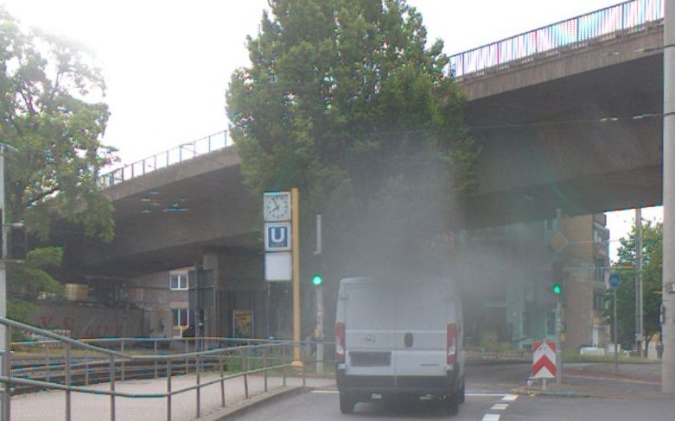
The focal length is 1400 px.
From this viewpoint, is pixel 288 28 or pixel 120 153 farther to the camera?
pixel 120 153

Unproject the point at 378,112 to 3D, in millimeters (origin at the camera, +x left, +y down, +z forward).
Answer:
(-1148, -2628, 39837)

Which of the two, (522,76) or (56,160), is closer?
(522,76)

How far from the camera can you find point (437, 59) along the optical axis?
45527 millimetres

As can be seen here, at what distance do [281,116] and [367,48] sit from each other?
3.17 m

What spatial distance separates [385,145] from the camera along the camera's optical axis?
40.2 m

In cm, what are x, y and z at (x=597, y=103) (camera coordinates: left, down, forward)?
(-885, -345, 4804)

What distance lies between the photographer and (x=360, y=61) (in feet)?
135

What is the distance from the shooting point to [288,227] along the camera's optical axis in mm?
37999

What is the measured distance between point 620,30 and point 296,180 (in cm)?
1089

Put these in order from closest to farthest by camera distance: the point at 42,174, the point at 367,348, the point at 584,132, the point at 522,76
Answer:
the point at 367,348 < the point at 522,76 < the point at 584,132 < the point at 42,174

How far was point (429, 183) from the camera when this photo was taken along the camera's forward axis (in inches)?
1678

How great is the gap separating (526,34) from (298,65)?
1019cm

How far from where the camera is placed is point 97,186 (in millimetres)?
70618

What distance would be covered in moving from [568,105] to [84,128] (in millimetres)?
25537

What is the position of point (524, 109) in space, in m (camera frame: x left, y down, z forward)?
(-6.60, -3.36, 49.80)

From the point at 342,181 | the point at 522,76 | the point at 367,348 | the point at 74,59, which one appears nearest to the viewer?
the point at 367,348

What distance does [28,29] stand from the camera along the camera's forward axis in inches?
2726

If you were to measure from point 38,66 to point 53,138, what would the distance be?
535cm

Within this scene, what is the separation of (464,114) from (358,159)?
15.8ft

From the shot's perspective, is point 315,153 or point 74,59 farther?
point 74,59

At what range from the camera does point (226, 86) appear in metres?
40.9

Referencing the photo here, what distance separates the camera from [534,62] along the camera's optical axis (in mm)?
46323
